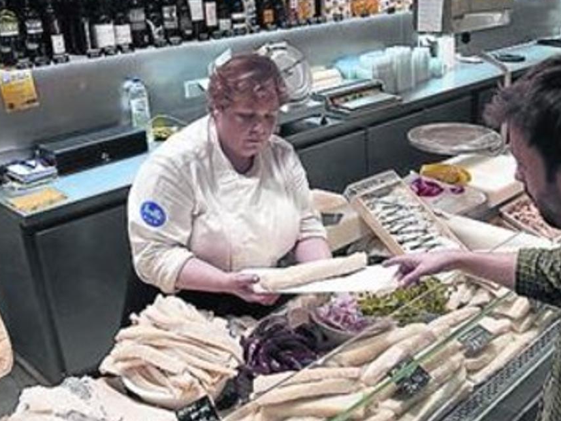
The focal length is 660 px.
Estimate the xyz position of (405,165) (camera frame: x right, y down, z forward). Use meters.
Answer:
(0.77, -0.28, 4.08)

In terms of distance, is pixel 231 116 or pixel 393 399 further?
pixel 231 116

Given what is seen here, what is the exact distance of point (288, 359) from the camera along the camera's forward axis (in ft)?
4.38

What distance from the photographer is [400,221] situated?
1.93m

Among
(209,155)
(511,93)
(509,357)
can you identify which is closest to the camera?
(511,93)

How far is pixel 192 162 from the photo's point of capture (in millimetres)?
1757

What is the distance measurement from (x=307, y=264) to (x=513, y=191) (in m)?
1.07

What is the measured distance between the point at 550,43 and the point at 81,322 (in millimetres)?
4595

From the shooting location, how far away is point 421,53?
4278mm

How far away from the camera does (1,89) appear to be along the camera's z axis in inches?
112

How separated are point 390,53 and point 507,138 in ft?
10.3

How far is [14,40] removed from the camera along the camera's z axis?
284cm

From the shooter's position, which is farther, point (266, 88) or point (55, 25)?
point (55, 25)

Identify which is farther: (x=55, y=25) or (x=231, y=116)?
(x=55, y=25)

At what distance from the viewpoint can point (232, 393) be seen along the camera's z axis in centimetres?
124

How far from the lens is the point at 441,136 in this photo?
2.50 meters

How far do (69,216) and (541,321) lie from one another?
5.79 ft

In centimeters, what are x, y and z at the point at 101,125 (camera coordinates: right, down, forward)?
(-90, -43, 327)

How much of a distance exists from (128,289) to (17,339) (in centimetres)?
128

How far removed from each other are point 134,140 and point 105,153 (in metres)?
0.15

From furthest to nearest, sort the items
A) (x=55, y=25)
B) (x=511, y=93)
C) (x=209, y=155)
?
(x=55, y=25)
(x=209, y=155)
(x=511, y=93)

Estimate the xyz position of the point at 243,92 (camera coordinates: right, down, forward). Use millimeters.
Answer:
(-95, -304, 1700)

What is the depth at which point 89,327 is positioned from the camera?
279 centimetres
